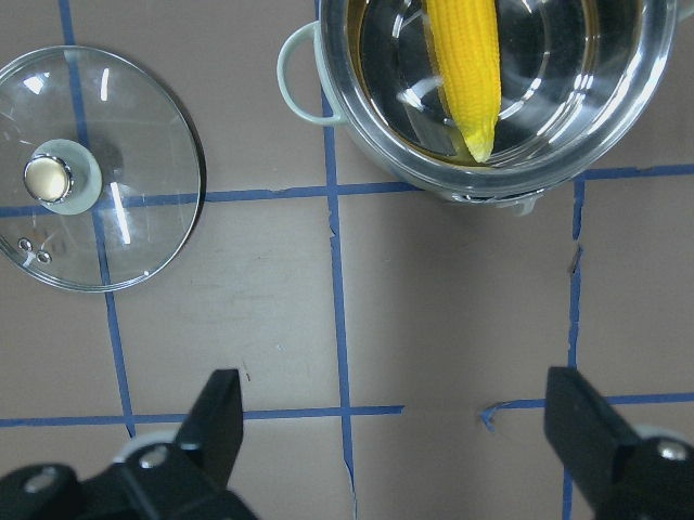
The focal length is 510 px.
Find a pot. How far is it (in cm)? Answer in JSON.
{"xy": [583, 62], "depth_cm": 40.9}
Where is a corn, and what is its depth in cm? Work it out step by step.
Pixel: (463, 24)
Edge pixels: (443, 82), (499, 77)
Span in the image = √((499 - 443)² + (82 - 77)²) = 56 px
Actual span ≈ 4.2 cm
Depth = focal length · actual span / span in the image = 510 · 4.2 / 56 = 38.2 cm
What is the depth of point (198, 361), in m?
0.545
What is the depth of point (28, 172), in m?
0.441
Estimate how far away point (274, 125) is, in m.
0.491
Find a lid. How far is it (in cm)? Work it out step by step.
Pixel: (102, 156)
Edge pixels: (101, 51), (101, 290)
Span in the image = 290 - 51 = 239 px
Actual span ≈ 23.6 cm
Depth = focal length · actual span / span in the image = 510 · 23.6 / 239 = 50.4 cm
